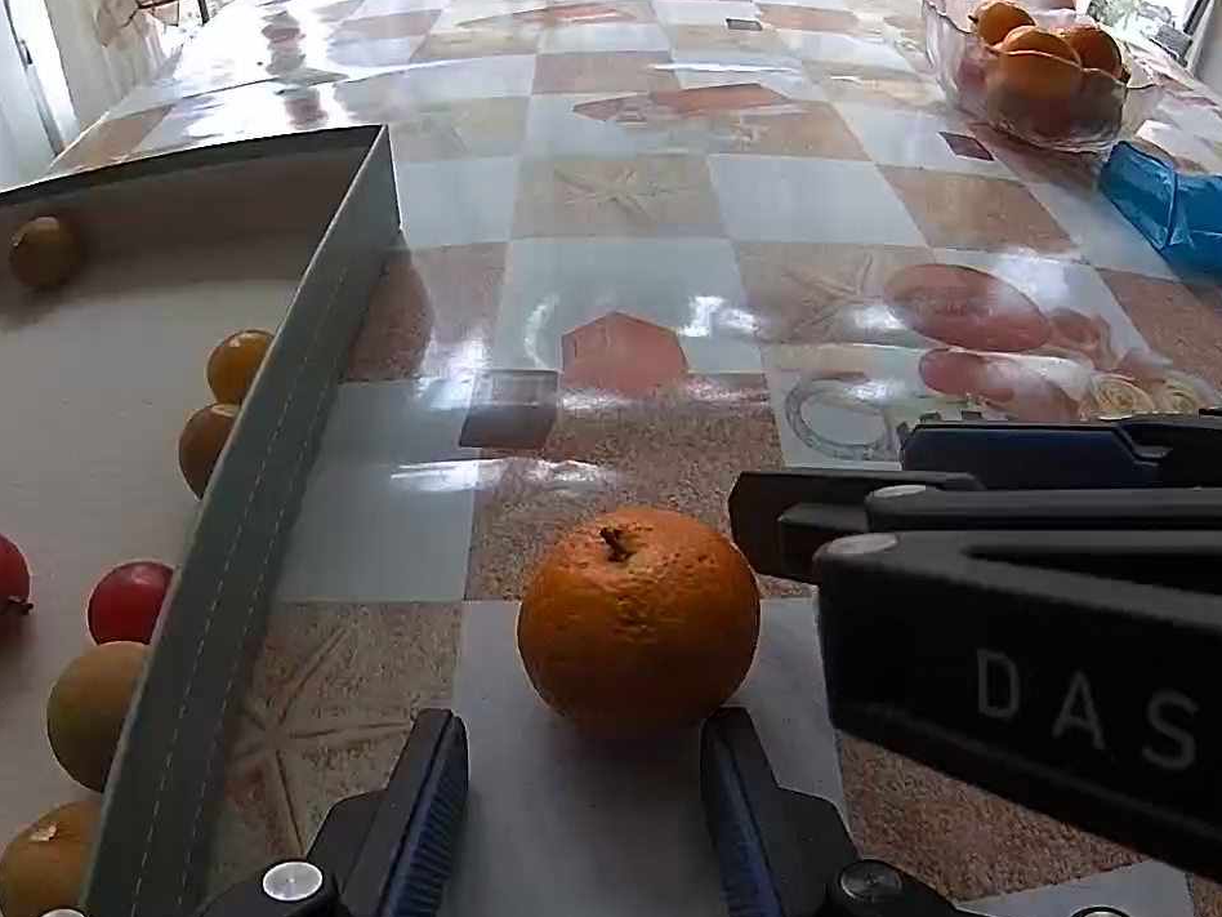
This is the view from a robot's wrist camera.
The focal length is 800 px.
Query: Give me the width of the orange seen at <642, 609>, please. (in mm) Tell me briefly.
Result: The breadth of the orange seen at <642, 609> is about 35 mm.
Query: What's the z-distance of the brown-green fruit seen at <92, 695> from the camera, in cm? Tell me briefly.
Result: The distance between the lens and the brown-green fruit seen at <92, 695> is 11 cm.
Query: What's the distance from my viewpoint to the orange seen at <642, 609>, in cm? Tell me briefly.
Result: The orange seen at <642, 609> appears at a camera distance of 11 cm.
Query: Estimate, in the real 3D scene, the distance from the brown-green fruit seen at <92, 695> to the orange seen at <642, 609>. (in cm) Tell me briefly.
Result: From the brown-green fruit seen at <92, 695> to the orange seen at <642, 609> it is 9 cm.
